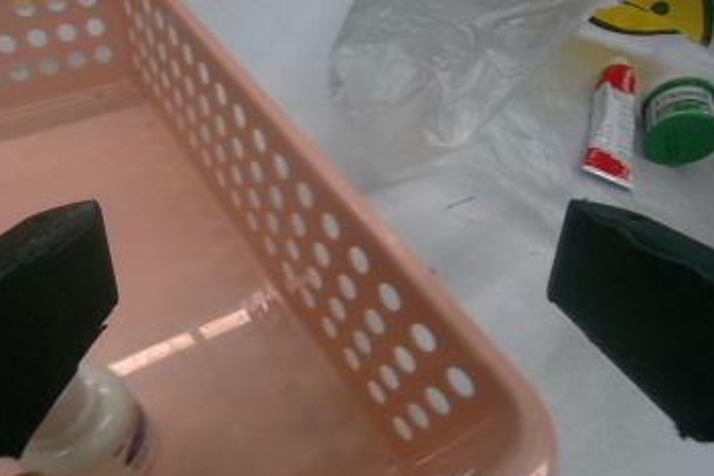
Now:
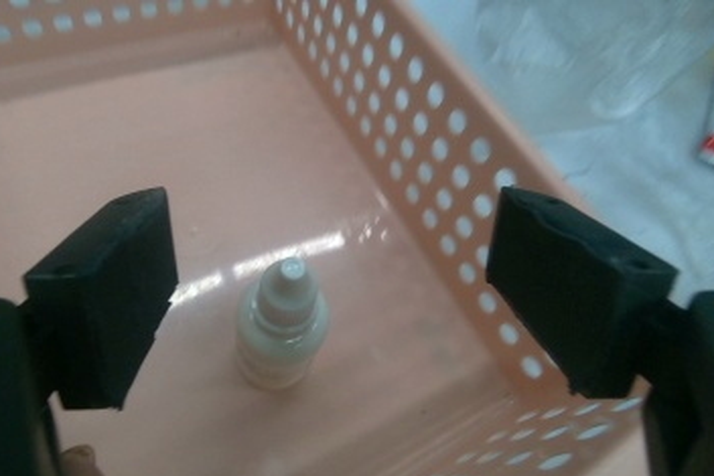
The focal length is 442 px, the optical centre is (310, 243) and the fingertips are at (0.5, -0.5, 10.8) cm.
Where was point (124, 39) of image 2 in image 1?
out of view
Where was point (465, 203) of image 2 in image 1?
[332, 282]
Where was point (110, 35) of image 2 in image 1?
out of view
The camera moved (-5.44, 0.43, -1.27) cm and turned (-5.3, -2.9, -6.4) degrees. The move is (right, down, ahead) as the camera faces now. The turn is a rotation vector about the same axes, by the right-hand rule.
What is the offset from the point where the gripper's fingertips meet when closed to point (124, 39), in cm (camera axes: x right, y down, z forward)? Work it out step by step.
In image 1: out of view, so can't triangulate
Depth ~ 25.0 cm
Right of the camera ~ -10.6 cm
Down from the camera ~ -11.7 cm
Offset = (right, down, depth) - fingertips = (-10.6, -11.7, 25.0) - (0.5, -0.5, 10.8) = (-11.1, -11.2, 14.2) cm
Between the fingers? no
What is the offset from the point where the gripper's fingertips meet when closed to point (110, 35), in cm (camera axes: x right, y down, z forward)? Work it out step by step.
In image 1: out of view, so can't triangulate
Depth ~ 24.5 cm
Right of the camera ~ -11.2 cm
Down from the camera ~ -11.7 cm
Offset = (right, down, depth) - fingertips = (-11.2, -11.7, 24.5) - (0.5, -0.5, 10.8) = (-11.7, -11.2, 13.7) cm
Between the fingers? no
